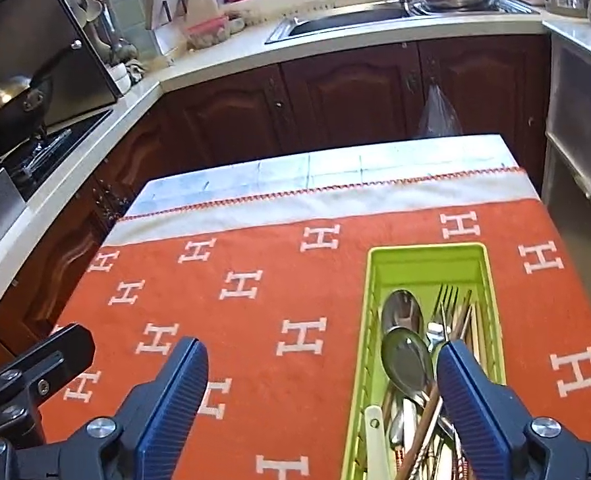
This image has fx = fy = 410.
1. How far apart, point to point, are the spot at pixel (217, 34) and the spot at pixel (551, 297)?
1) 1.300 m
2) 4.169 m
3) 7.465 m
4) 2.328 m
1)
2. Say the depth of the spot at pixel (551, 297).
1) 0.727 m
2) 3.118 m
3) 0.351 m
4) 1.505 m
3)
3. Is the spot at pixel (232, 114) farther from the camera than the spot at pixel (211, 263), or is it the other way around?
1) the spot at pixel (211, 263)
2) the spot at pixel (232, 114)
2)
